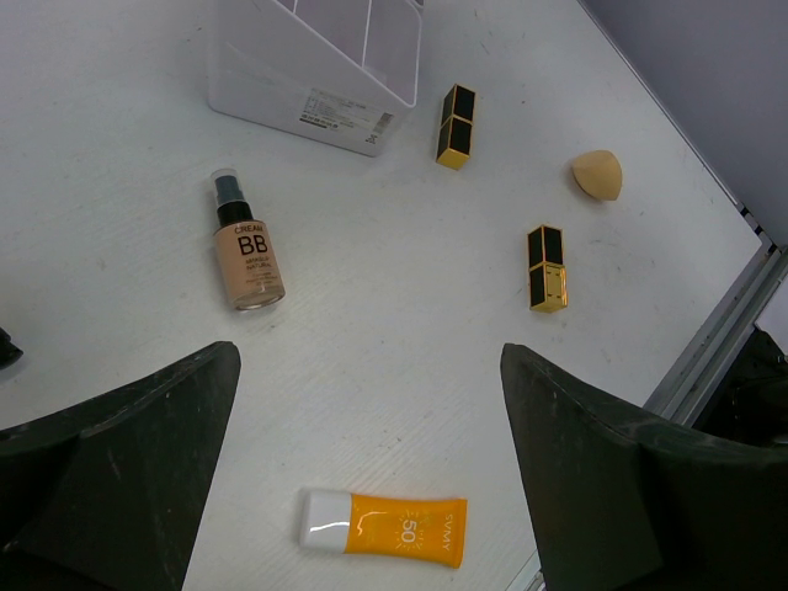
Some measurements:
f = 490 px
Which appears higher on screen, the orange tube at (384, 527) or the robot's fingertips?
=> The robot's fingertips.
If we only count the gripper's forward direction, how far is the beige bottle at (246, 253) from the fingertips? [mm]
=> ~138 millimeters.
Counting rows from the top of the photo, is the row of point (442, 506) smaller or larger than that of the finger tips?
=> Larger.
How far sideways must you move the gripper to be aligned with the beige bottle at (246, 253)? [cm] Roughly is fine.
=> 8 centimeters to the left.
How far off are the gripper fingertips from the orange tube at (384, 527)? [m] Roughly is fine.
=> ~0.21 meters.
